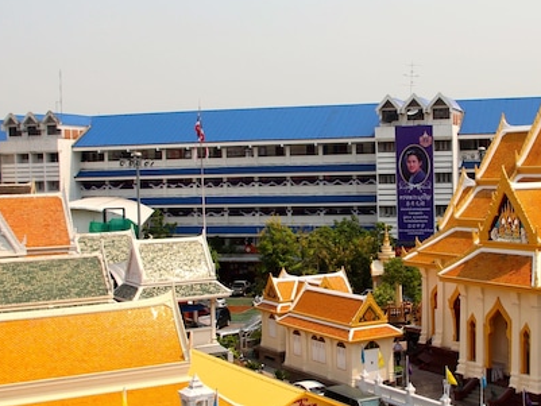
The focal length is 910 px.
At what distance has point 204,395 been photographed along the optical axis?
14603mm

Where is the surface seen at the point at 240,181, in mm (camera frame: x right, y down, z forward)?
(-2208, -1638, 69978)

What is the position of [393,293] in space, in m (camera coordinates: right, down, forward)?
(5.85, 4.31, 43.20)

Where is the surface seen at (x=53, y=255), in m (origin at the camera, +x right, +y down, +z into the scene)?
(-7.56, 1.84, 32.89)

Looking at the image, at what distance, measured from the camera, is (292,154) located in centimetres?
6860

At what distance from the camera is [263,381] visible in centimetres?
2043

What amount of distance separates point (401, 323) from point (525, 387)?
42.6 ft

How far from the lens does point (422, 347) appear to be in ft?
116

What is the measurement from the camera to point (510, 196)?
29.1 meters

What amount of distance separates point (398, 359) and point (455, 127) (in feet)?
92.0

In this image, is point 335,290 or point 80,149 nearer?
point 335,290

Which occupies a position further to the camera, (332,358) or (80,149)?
(80,149)

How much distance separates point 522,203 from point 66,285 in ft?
48.7

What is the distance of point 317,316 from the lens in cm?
3384

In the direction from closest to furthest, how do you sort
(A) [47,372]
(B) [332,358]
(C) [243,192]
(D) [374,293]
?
(A) [47,372] → (B) [332,358] → (D) [374,293] → (C) [243,192]

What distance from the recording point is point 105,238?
40.1m

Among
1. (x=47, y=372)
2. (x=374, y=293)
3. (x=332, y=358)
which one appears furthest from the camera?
(x=374, y=293)

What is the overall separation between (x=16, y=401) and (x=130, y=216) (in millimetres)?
51026

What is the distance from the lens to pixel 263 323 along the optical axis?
38.0 m

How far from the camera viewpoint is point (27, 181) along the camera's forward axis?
75.0 metres

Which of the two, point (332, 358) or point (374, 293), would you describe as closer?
point (332, 358)

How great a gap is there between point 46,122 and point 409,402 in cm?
5300

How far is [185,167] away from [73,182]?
10372mm
